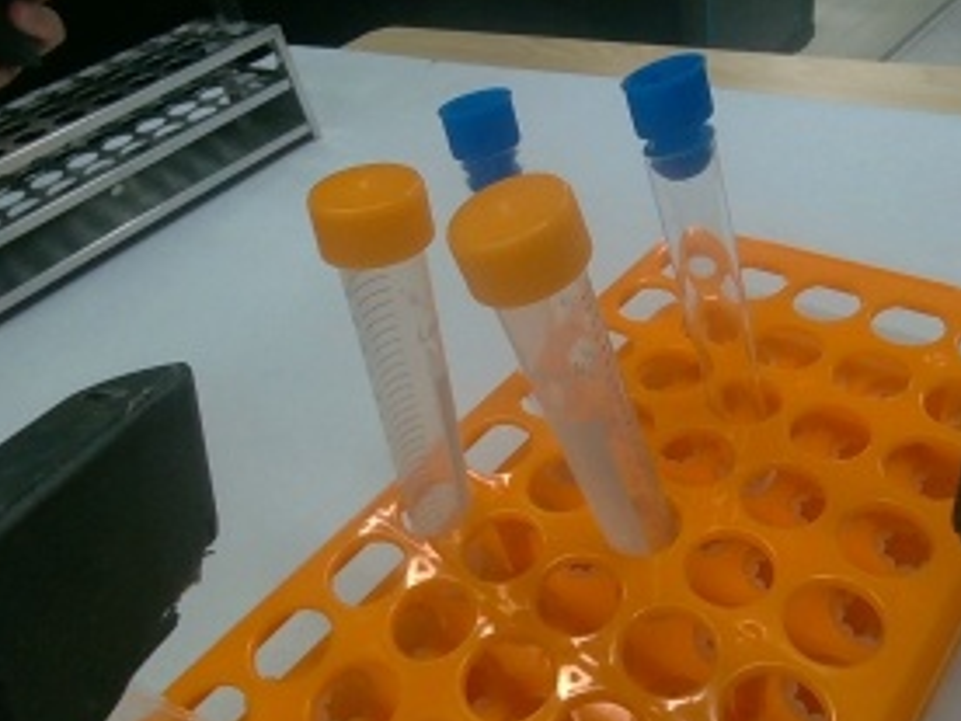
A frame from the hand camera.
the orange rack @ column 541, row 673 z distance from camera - 14.9 cm
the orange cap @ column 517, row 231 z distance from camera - 11.0 cm
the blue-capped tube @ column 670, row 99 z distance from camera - 13.9 cm
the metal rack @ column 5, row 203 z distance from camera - 40.2 cm
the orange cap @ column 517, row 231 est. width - 2.0 cm
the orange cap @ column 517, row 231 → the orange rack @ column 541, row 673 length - 8.8 cm
